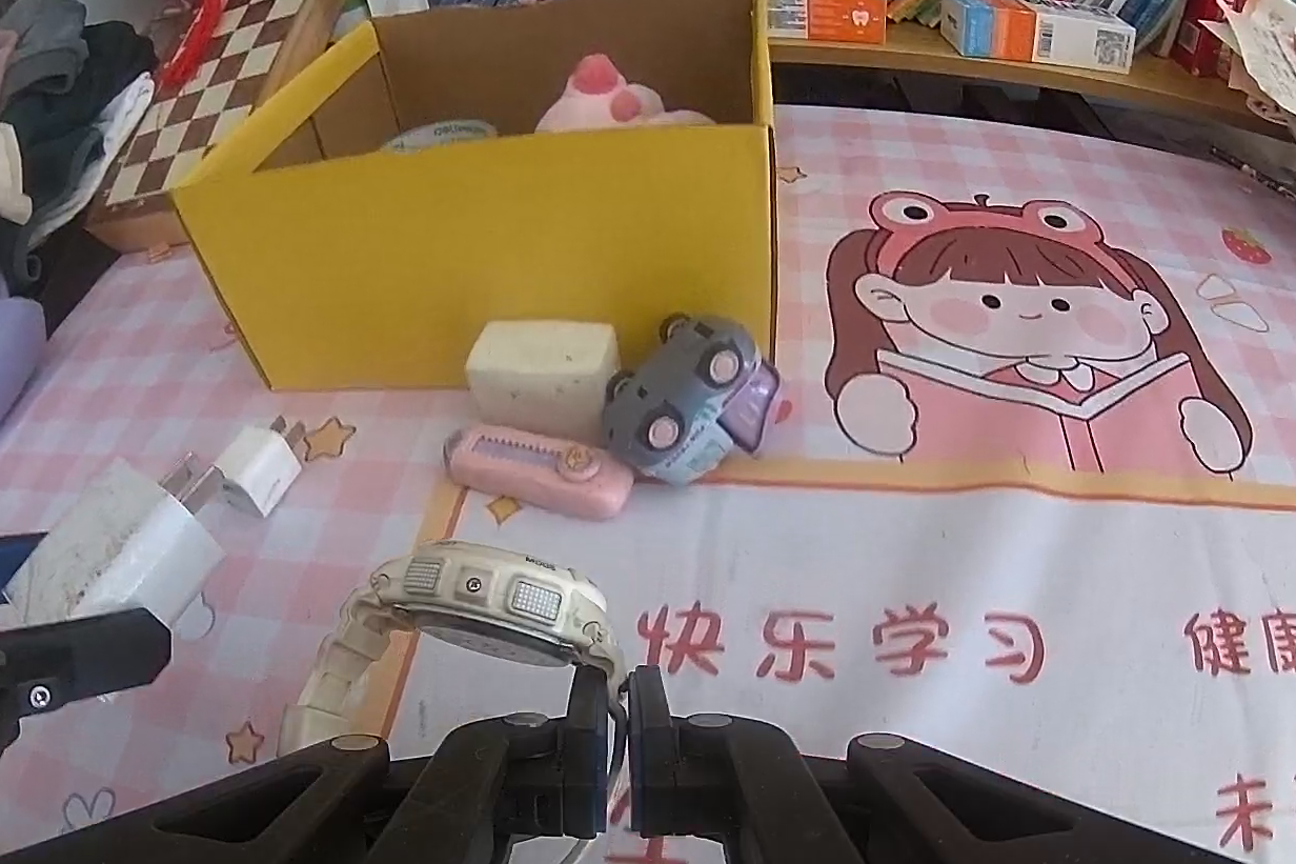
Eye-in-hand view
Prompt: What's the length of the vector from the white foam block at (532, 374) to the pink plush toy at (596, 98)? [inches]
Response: 6.6 in

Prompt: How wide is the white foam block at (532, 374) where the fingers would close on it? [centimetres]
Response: 5.4 cm

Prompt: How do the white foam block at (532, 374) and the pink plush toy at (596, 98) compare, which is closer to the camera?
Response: the white foam block

